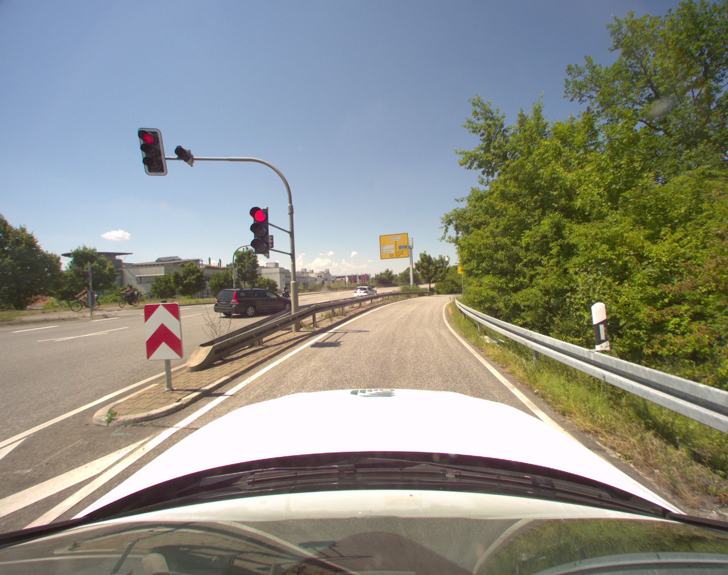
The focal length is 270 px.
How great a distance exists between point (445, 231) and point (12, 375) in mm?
13987

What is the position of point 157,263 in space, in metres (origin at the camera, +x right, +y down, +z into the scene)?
(-61.81, -6.34, 79.50)

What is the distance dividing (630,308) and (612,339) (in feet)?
2.05

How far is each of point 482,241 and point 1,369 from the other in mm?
12199

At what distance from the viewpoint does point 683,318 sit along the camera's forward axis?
15.6ft

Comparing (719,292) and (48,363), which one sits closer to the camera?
(719,292)

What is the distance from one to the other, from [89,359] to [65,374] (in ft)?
3.61

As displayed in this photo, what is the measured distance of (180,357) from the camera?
3.75 m

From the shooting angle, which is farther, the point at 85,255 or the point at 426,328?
the point at 85,255

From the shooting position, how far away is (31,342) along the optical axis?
26.4 feet

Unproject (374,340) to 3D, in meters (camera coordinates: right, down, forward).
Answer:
(0.15, 1.55, 7.86)

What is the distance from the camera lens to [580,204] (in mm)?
7568

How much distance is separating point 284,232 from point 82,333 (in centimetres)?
846

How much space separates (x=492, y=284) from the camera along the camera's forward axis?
9.13 meters

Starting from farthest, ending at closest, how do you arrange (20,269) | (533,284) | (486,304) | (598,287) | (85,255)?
(85,255) → (20,269) → (486,304) → (533,284) → (598,287)

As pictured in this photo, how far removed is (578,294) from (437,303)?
19.5 meters

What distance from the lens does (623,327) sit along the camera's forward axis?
198 inches

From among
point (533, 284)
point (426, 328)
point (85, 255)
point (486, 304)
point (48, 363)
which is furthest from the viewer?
point (85, 255)

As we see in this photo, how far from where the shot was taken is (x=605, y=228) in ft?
21.4

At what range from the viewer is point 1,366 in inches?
216

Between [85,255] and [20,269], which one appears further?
[85,255]

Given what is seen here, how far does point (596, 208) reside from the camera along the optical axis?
6.44m

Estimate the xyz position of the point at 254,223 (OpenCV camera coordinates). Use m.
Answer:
(-2.86, -1.54, 6.78)
